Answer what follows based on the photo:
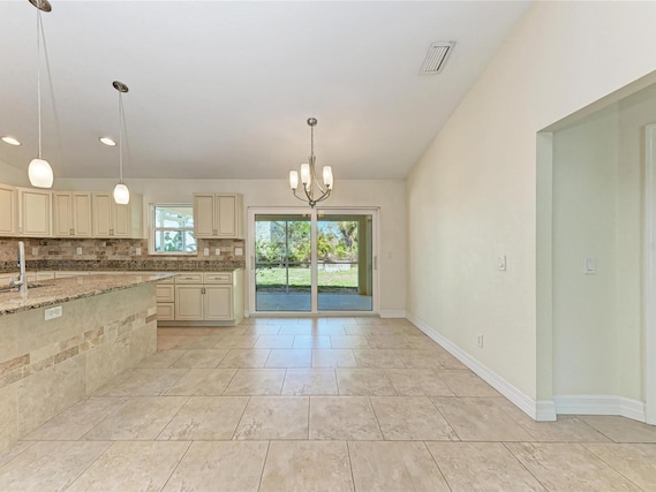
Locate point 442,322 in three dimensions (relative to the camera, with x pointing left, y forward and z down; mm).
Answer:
(-1459, 3751, 973)

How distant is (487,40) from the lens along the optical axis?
250 cm

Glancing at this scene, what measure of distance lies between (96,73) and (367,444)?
157 inches

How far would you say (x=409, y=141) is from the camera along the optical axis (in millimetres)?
4073

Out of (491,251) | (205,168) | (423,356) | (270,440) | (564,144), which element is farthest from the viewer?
(205,168)

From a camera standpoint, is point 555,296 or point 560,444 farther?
point 555,296

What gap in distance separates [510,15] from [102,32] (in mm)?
3288

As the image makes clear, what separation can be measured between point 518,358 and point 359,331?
7.65 feet

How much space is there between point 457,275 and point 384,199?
2.34m

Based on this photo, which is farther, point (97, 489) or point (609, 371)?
point (609, 371)

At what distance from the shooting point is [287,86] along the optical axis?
302 centimetres

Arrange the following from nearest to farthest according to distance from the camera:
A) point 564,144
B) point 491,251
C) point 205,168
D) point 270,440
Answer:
point 270,440
point 564,144
point 491,251
point 205,168

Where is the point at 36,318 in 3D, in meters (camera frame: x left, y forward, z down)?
(2.10, 2.04, 0.52)

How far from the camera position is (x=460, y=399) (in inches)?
95.6

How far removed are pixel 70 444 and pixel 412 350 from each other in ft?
10.5

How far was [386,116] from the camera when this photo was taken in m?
3.55

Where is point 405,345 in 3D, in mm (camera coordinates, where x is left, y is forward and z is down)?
(-997, 3781, 1282)

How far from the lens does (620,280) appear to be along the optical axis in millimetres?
2192

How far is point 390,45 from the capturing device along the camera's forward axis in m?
2.52

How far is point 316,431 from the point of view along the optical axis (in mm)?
1972

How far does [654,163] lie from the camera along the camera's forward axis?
2097 mm

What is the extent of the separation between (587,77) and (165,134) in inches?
168

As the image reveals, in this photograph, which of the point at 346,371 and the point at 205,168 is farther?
the point at 205,168
